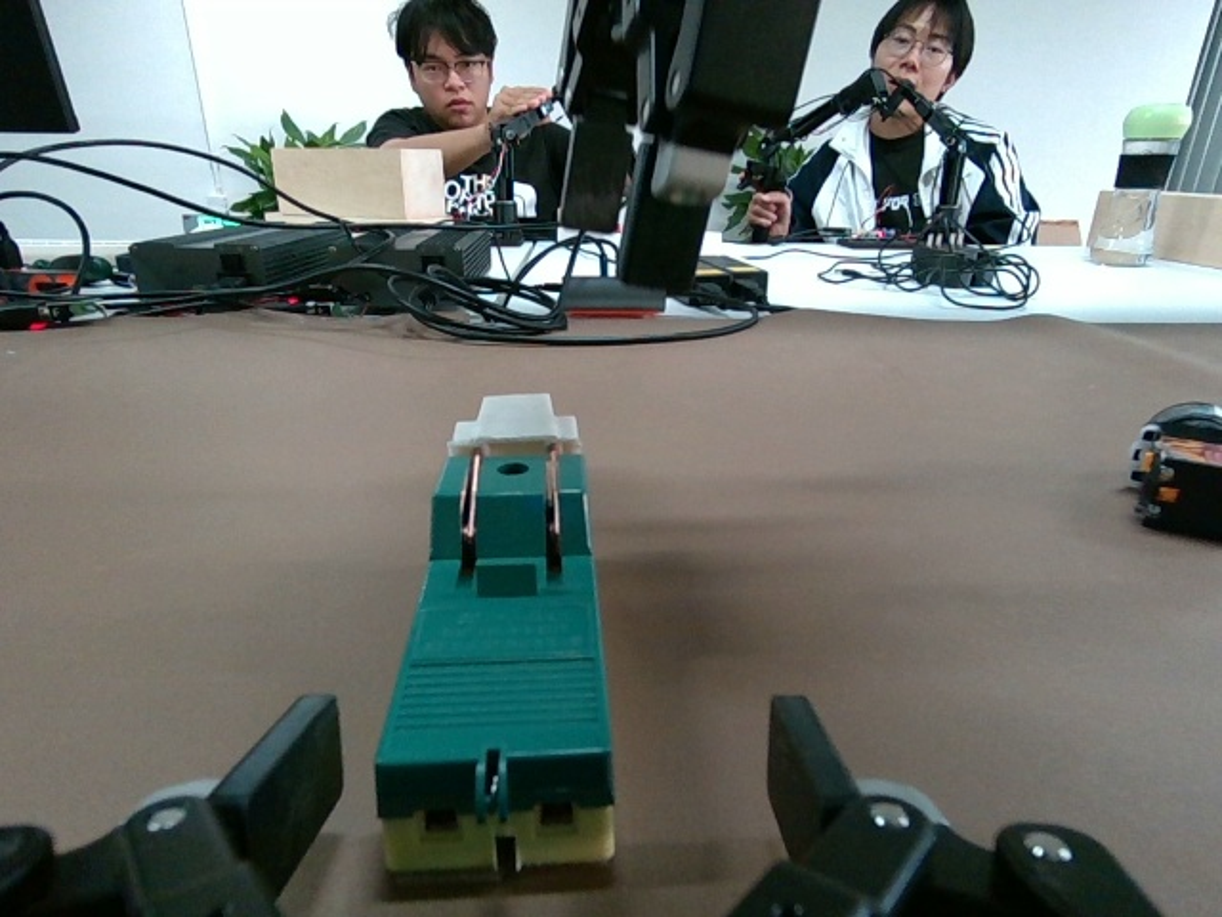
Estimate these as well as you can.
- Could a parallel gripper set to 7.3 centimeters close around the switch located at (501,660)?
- yep
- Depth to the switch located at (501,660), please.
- ~15.7 centimeters
